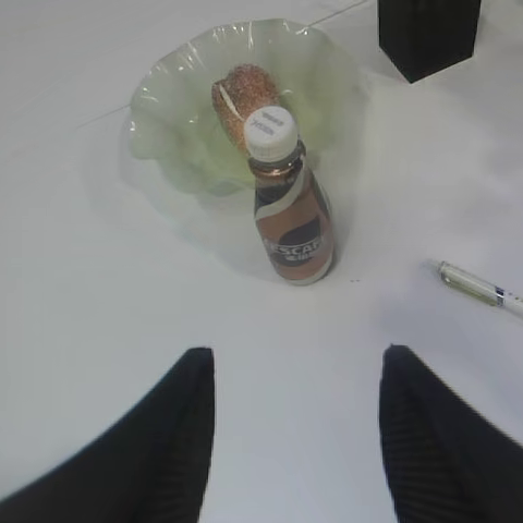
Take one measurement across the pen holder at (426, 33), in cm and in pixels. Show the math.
True span ≈ 9.7 cm
Edges: (378, 41), (475, 41)
Apparent span = 475 - 378 = 97 px
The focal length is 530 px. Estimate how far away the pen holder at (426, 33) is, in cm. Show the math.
Distance = focal length * true span / apparent span = 530 * 9.7 / 97 = 53.0 cm
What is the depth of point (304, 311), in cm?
43.4
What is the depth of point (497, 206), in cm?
45.2
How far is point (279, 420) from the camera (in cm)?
39.4
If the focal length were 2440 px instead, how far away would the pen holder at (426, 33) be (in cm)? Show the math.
Distance = focal length * true span / apparent span = 2440 * 9.7 / 97 = 244.0 cm
